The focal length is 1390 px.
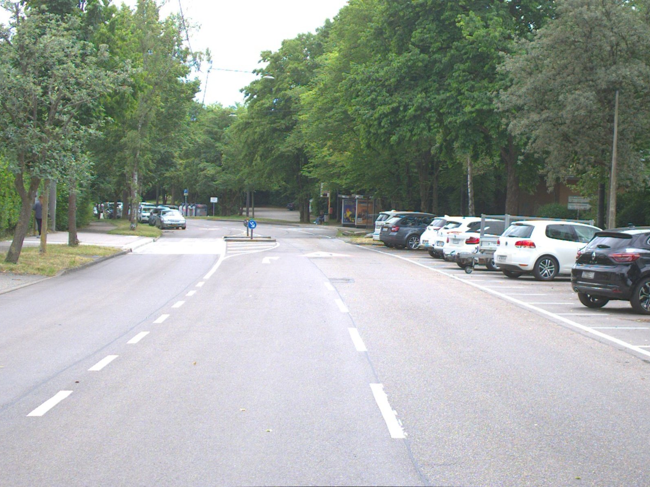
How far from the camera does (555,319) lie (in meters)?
20.6

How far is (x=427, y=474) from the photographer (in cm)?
848

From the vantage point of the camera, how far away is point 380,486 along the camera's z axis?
797 centimetres

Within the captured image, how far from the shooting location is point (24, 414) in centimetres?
1067

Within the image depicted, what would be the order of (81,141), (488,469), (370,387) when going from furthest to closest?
(81,141) → (370,387) → (488,469)

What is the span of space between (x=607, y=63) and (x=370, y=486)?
35.7 metres

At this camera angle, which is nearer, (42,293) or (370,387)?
(370,387)

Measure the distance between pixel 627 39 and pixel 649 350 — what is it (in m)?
25.4

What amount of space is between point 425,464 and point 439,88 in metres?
46.7

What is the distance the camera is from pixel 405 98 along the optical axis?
5425 centimetres

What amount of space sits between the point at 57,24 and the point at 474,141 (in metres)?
20.4

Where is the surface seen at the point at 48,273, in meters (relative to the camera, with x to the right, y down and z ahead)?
(-6.15, 0.67, 31.13)

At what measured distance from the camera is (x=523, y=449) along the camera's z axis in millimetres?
9240

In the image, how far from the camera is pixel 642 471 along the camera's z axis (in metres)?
8.53

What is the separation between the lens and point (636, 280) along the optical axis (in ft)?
72.8

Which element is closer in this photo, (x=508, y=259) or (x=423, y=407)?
(x=423, y=407)

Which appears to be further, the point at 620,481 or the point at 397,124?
the point at 397,124

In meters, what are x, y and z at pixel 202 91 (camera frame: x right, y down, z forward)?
(-6.74, -8.35, 76.68)

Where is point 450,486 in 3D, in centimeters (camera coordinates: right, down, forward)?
(73, 140, 808)

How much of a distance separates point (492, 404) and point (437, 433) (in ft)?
4.99

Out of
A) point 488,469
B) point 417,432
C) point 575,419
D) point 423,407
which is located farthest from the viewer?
point 423,407

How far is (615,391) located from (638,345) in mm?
4733

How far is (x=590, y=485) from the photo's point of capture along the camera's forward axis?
8.08m
